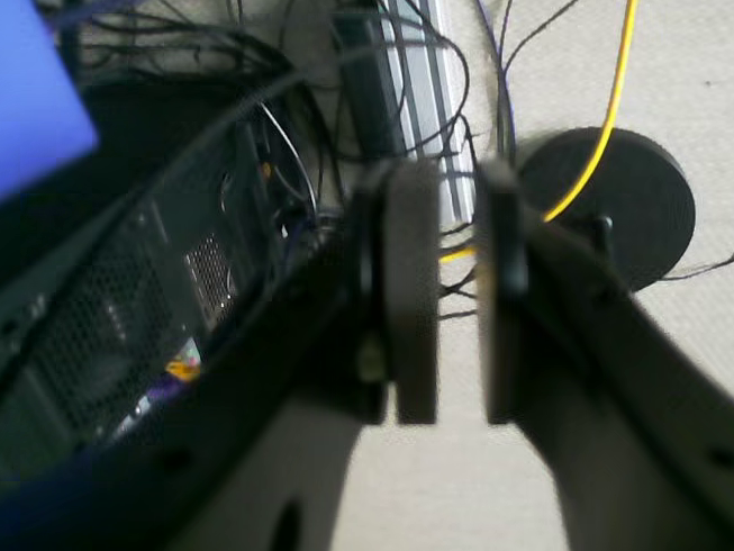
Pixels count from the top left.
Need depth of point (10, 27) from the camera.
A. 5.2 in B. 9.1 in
A
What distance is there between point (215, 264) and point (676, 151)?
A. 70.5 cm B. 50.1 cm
B
